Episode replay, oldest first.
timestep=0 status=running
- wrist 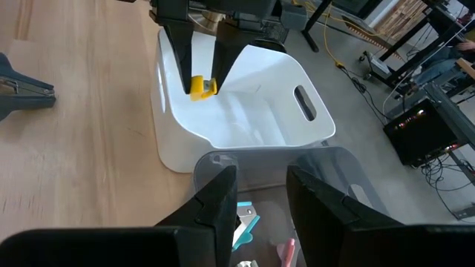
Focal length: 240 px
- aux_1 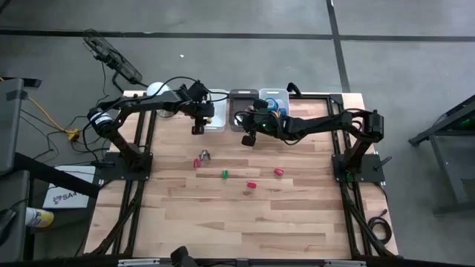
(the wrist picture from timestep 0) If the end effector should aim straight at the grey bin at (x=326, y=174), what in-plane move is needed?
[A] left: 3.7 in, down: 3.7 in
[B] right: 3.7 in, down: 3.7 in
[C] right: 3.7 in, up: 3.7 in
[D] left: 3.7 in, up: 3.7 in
B
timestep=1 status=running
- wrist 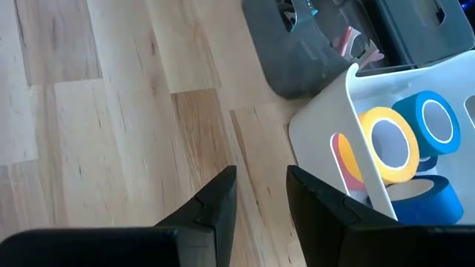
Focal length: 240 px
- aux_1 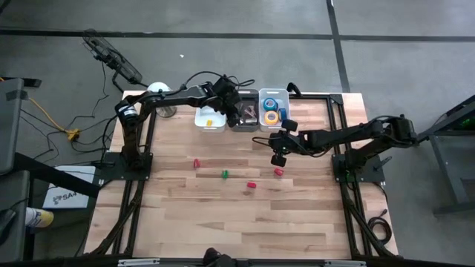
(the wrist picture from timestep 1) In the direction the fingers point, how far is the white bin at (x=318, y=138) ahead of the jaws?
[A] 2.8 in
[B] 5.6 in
A
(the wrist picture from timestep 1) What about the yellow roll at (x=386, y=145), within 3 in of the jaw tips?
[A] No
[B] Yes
A
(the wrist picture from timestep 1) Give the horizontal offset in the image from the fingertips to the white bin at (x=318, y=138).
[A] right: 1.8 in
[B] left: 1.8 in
A
